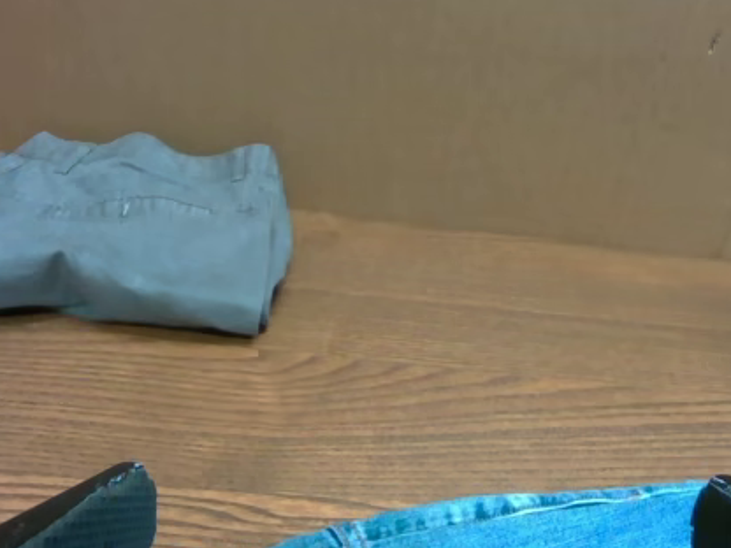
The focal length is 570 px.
[request] Would you say the denim at (123, 230) is less than 56 centimetres from the gripper's fingertips? Answer yes or no.
[reply] Yes
